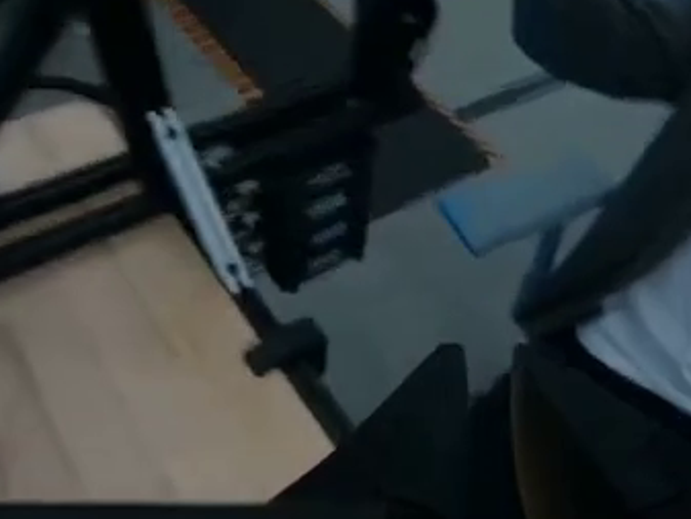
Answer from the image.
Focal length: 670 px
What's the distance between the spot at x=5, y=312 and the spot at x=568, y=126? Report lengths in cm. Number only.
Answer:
192
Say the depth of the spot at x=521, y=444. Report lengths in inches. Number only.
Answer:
4
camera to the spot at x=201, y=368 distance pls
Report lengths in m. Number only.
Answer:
0.53
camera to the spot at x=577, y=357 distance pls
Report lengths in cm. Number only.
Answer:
86
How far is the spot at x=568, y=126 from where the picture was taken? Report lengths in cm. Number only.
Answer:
212
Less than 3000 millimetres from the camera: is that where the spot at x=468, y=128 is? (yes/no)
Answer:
yes
